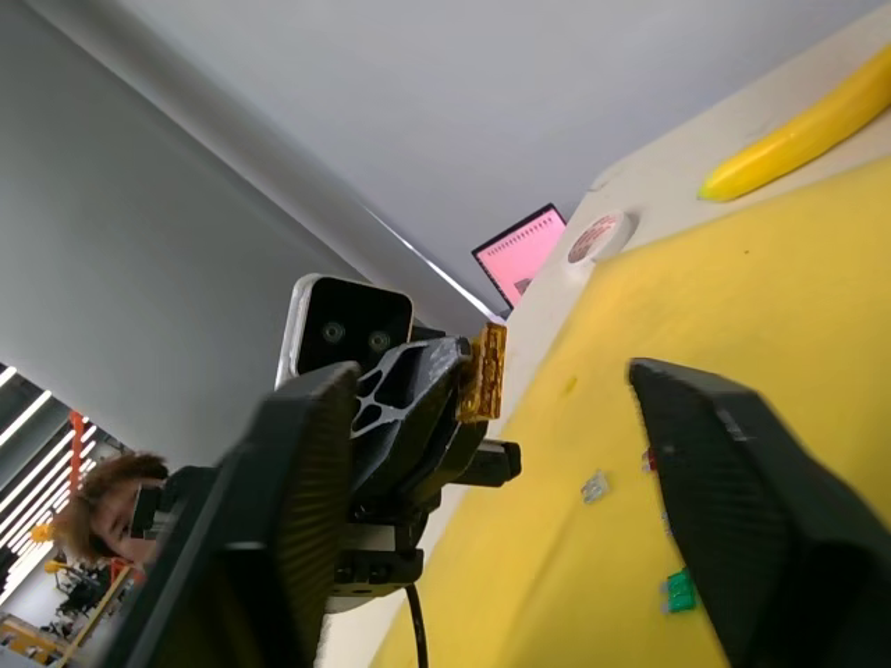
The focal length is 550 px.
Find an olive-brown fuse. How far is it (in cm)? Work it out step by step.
Location: (486, 373)
Opposite edges: (478, 421), (487, 323)
Span in pixels = √((487 - 478)² + (421 - 323)²) = 98 px
True span ≈ 2.1 cm
Distance = focal length × true span / span in pixels = 550 × 2.1 / 98 = 11.8 cm
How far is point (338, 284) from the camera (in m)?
0.21
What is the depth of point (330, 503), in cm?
8.1
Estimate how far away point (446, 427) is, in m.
0.12
